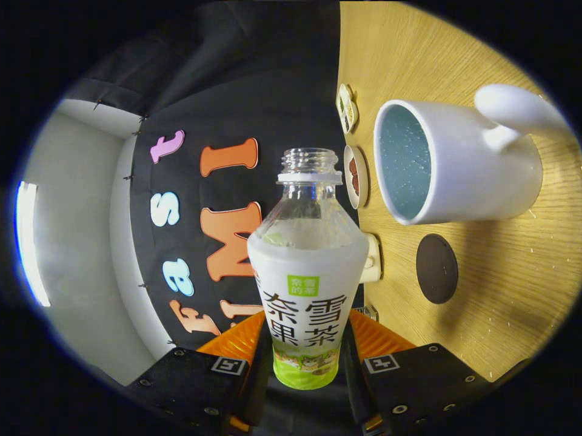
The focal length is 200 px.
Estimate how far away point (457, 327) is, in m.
0.147
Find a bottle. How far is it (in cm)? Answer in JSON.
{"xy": [308, 244], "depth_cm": 7.8}
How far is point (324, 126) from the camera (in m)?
0.739
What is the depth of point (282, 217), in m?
0.086
